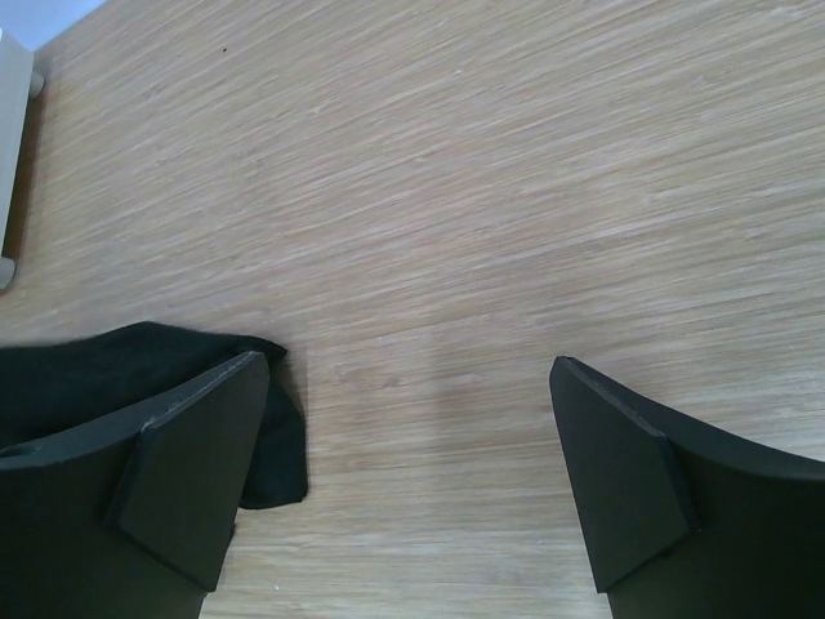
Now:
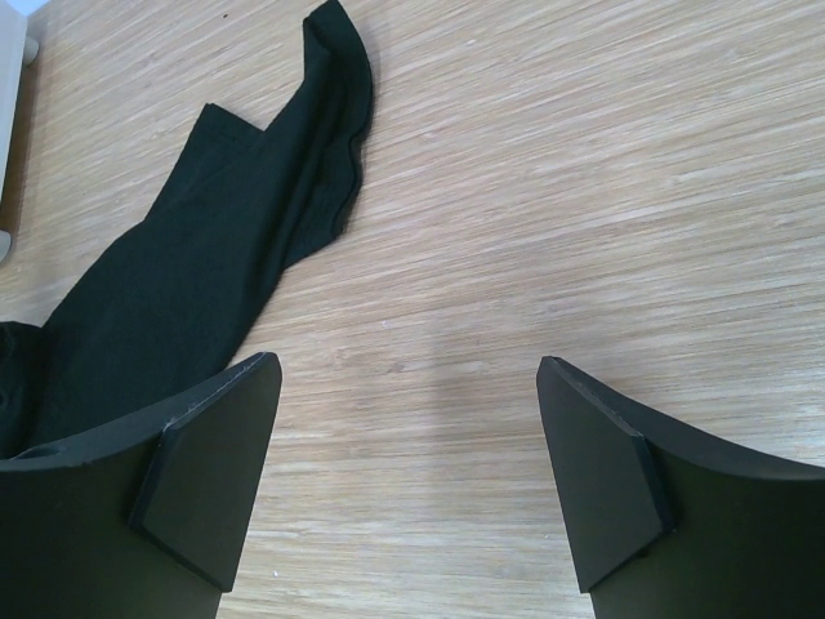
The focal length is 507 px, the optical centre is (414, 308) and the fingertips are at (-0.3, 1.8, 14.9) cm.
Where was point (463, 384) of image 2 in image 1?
[456, 397]
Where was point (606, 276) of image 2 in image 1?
[591, 289]
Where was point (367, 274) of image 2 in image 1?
[362, 292]
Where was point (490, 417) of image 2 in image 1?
[482, 427]
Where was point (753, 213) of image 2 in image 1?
[725, 227]
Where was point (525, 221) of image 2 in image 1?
[512, 239]
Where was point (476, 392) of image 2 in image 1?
[468, 404]
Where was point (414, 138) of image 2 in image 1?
[406, 163]
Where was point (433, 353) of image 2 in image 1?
[427, 367]
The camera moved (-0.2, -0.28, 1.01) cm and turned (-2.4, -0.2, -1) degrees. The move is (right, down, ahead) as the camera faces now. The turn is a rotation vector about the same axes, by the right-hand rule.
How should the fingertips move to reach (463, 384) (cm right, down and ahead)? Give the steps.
Match in image 1: (456, 397)
Lens distortion: small
Corrected for the turn = (456, 397) rotated by (2.4, 0.2, 1) degrees = (456, 376)
Parallax in y = 376 − 384 = -8 px, too small to triangulate
Estimated depth ≈ 23.3 cm
Right of the camera = (x − centre x) × depth ÷ focal length = (463 − 414) × 23.3 ÷ 507 = 2.3 cm
Down from the camera = (y − centre y) × depth ÷ focal length = (384 − 308) × 23.3 ÷ 507 = 3.5 cm
From the fingertips = (right, down, depth) − fingertips = (2.3, 3.5, 23.3) − (-0.3, 1.8, 14.9) = (2.6, 1.7, 8.4) cm
Between the fingers? no
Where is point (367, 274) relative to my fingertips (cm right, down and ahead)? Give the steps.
Match in image 1: (362, 292)
Lens distortion: small
Corrected for the turn = (362, 292) rotated by (2.4, 0.2, 1) degrees = (364, 270)
Parallax in y = 270 − 274 = -4 px, too small to triangulate
Estimated depth ≈ 27.1 cm
Right of the camera = (x − centre x) × depth ÷ focal length = (367 − 414) × 27.1 ÷ 507 = -2.5 cm
Down from the camera = (y − centre y) × depth ÷ focal length = (274 − 308) × 27.1 ÷ 507 = -1.8 cm
From the fingertips = (right, down, depth) − fingertips = (-2.5, -1.8, 27.1) − (-0.3, 1.8, 14.9) = (-2.2, -3.6, 12.2) cm
Between the fingers? no
